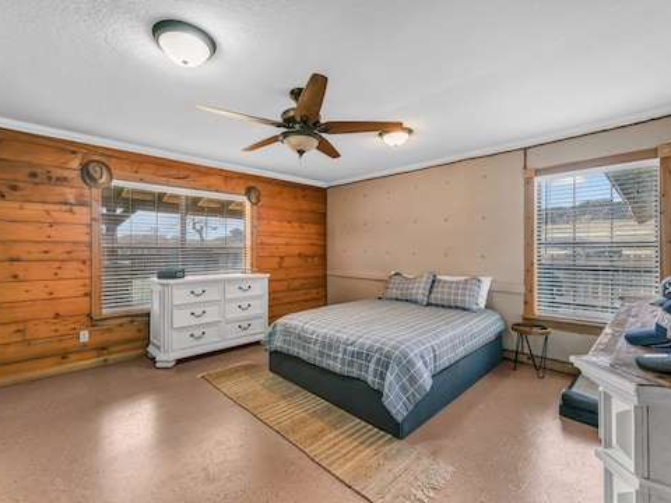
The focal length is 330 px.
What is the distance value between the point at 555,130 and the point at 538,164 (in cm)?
37

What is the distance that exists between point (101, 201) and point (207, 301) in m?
1.55

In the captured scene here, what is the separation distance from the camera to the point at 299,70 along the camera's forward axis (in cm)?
214

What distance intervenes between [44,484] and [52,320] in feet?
6.44

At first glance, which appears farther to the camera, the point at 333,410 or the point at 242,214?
the point at 242,214

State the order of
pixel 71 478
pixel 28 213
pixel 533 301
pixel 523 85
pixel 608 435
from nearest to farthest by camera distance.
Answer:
pixel 608 435 → pixel 71 478 → pixel 523 85 → pixel 28 213 → pixel 533 301

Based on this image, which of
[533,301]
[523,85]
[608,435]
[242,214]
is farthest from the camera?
[242,214]

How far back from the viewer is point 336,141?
3628 millimetres

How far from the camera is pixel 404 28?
178 centimetres

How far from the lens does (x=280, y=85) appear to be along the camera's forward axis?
2325mm

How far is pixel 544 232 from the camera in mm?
3696

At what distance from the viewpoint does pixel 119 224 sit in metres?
3.57

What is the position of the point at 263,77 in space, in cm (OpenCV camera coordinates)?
(-50, -118, 221)

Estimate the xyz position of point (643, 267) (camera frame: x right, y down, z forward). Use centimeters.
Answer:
(280, 15, 317)

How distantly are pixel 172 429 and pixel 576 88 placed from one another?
3.81m

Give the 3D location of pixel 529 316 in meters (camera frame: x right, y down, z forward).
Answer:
(2.08, 0.70, 3.70)

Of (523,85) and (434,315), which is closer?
(523,85)

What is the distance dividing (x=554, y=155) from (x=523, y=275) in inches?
50.8

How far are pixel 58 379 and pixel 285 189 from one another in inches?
143

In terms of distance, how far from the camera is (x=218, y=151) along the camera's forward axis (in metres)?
3.87

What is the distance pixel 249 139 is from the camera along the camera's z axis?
3448 millimetres

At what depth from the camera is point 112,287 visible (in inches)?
139

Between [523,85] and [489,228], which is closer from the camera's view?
[523,85]
